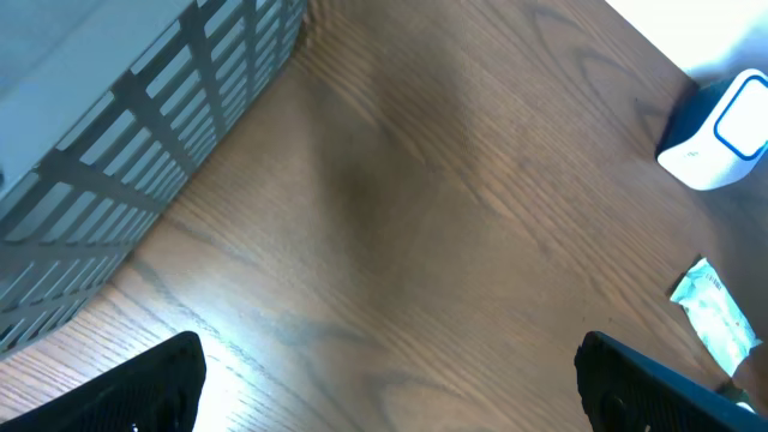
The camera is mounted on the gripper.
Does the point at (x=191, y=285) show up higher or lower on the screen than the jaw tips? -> The point at (x=191, y=285) is higher in the image.
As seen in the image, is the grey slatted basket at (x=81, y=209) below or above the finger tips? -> In the image, the grey slatted basket at (x=81, y=209) is above the finger tips.
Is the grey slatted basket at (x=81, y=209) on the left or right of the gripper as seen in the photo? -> My answer: left.
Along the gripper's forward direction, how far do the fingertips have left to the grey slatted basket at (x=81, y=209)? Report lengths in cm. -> Still 9.4 cm.
